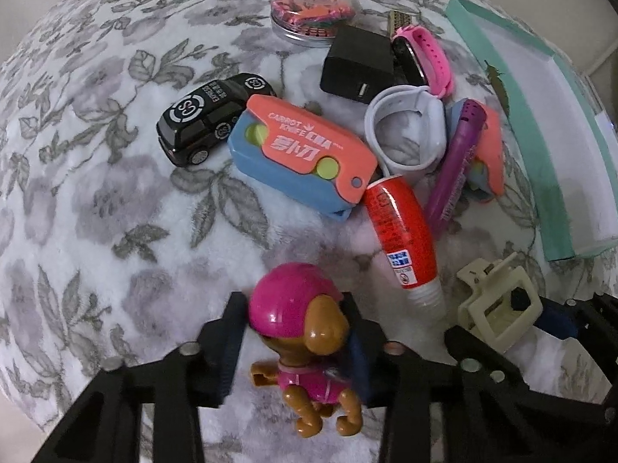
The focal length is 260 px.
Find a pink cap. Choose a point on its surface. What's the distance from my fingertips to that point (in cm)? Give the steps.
Where the fingertips would meet: pixel (288, 300), depth ~ 13.1 cm
Pink cap: pixel (281, 296), depth ~ 9.0 cm
Forward = object depth - fingertip depth = 9.0 - 13.1 = -4.1 cm
Right of the fingertips ~ -0.2 cm
Down from the fingertips ~ -1.2 cm
Distance = sqrt(forward**2 + right**2 + down**2) = sqrt((-4.1)**2 + (-0.2)**2 + (-1.2)**2) = 4.3 cm
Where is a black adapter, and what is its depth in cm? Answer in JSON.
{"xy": [358, 65], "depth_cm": 12.4}
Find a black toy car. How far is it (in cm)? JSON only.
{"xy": [202, 119], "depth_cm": 11.9}
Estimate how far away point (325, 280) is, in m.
0.097
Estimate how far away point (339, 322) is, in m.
0.086
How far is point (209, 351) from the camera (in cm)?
7.5
